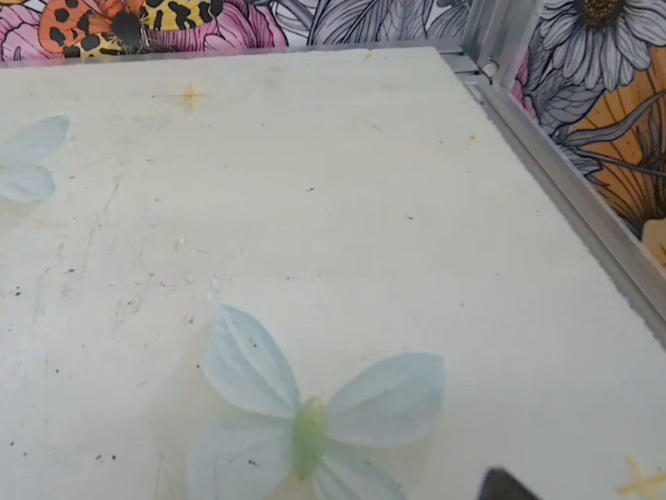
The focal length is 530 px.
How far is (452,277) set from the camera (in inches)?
11.44

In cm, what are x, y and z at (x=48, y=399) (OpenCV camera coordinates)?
(-11.9, 5.9, 20.8)

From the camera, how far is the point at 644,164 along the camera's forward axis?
393mm

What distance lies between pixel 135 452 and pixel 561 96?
39.7 centimetres

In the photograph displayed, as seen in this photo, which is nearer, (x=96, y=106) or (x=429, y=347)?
(x=429, y=347)

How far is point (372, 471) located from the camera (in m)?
0.220

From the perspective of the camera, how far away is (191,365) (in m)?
0.231

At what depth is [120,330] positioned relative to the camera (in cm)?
23.5

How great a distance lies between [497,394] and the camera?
25.2 centimetres

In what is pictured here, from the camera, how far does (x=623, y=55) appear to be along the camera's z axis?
0.396m

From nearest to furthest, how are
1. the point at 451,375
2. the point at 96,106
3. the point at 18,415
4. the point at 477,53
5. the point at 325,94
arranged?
the point at 18,415, the point at 451,375, the point at 96,106, the point at 325,94, the point at 477,53

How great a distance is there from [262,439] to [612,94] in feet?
1.094

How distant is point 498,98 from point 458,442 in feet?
0.922

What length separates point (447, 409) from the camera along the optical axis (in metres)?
0.243

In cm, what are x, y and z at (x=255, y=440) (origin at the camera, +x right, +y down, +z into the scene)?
(-3.3, 7.0, 21.6)

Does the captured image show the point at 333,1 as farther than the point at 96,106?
Yes

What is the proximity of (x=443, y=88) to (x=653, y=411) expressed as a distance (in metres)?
0.230

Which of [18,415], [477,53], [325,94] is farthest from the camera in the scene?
[477,53]

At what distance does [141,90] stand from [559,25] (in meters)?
0.322

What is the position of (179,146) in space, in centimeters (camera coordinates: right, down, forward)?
(-9.9, -6.2, 32.5)

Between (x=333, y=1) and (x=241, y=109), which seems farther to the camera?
(x=333, y=1)

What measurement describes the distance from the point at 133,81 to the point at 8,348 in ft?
0.710

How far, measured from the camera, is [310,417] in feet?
0.747
